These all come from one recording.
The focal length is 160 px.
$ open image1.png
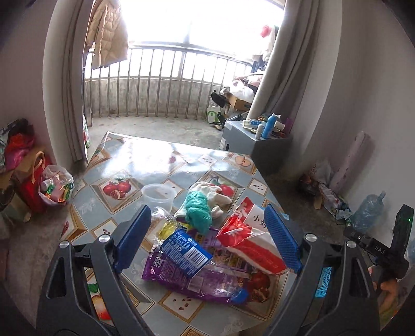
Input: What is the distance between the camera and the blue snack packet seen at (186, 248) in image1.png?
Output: Seen from the camera, the blue snack packet seen at (186, 248) in image1.png lies at a depth of 23.9cm.
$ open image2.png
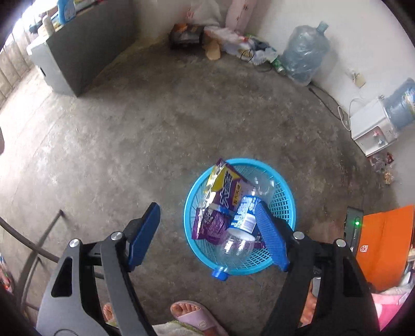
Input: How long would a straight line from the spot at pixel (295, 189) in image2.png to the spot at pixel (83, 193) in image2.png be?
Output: Straight-line distance, the spot at pixel (295, 189) in image2.png to the spot at pixel (83, 193) in image2.png: 83.7cm.
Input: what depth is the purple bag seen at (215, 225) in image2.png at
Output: The distance between the lens and the purple bag seen at (215, 225) in image2.png is 29.8cm.
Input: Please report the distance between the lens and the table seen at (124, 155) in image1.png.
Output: The table seen at (124, 155) in image1.png is at a depth of 52.8cm.
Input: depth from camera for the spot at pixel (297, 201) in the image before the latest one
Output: Measured from the camera, the spot at pixel (297, 201) in the image before the latest one is 122.6cm away.
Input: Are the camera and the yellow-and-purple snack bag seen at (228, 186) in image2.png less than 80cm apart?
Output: yes
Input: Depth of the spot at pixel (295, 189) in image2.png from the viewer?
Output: The spot at pixel (295, 189) in image2.png appears at a camera distance of 58.7cm.
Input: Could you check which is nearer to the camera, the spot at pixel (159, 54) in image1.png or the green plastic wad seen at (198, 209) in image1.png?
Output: Looking at the spot at pixel (159, 54) in image1.png and the green plastic wad seen at (198, 209) in image1.png, the camera sits closer to the green plastic wad seen at (198, 209) in image1.png.
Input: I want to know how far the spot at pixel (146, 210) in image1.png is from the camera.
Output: The camera sees the spot at pixel (146, 210) in image1.png at a depth of 10.4cm.
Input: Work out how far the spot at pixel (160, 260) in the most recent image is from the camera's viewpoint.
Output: The range from the camera to the spot at pixel (160, 260) in the most recent image is 43.6cm.
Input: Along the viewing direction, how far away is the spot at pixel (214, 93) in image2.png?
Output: Looking through the camera, the spot at pixel (214, 93) in image2.png is about 67.2cm away.
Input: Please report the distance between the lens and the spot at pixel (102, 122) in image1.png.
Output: The scene depth at the spot at pixel (102, 122) in image1.png is 181.9cm.
